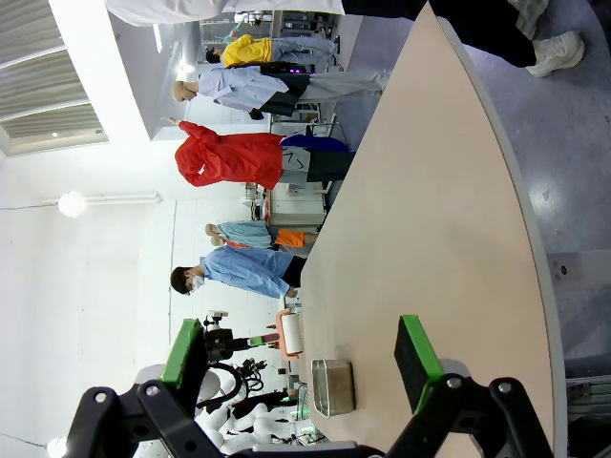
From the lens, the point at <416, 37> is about three hundred fifty-eight millimetres away.
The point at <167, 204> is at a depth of four thousand nine hundred twenty millimetres.
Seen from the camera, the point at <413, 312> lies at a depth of four hundred three millimetres.
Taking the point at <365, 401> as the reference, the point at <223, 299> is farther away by three thousand nine hundred five millimetres.
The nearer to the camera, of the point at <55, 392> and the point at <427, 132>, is the point at <427, 132>.
